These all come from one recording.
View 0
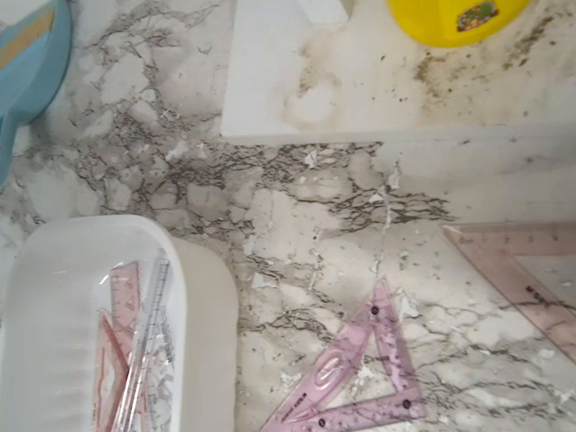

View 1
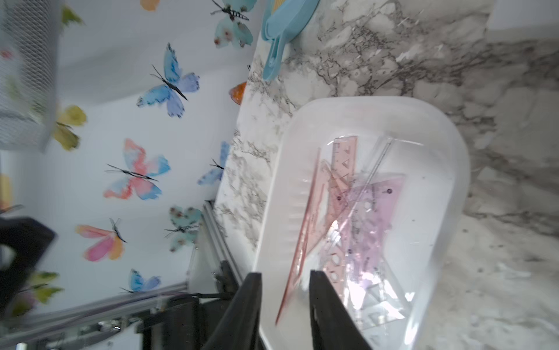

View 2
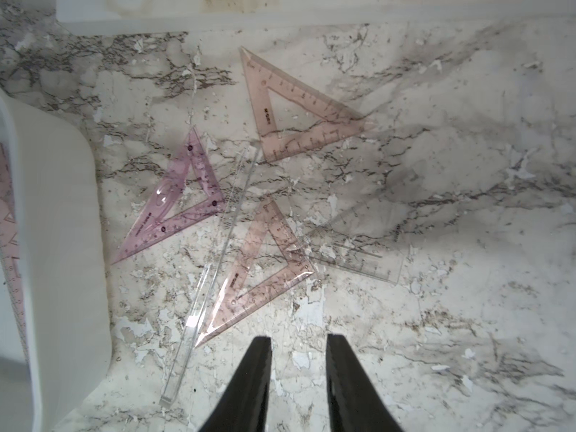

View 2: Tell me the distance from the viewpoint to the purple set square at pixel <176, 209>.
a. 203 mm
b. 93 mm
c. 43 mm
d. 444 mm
a.
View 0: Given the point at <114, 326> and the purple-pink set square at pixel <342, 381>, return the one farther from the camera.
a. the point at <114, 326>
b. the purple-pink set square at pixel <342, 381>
a.
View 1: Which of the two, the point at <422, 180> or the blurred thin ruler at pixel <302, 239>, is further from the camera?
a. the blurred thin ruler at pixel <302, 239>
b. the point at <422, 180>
a.
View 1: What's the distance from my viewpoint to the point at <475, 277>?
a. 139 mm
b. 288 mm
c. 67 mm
a.
